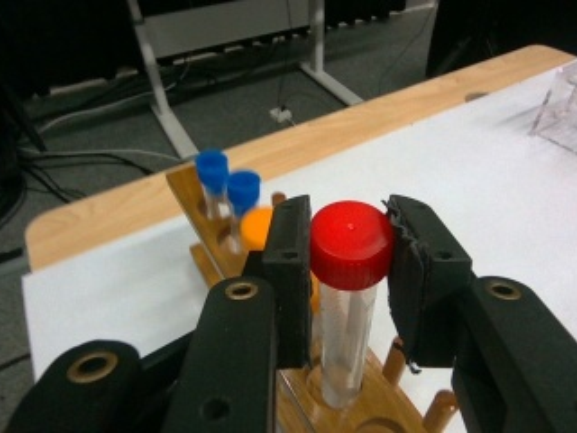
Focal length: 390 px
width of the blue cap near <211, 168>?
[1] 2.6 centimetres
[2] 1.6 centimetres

[2] 1.6 centimetres

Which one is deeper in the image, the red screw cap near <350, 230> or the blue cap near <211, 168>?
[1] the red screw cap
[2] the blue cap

[2] the blue cap

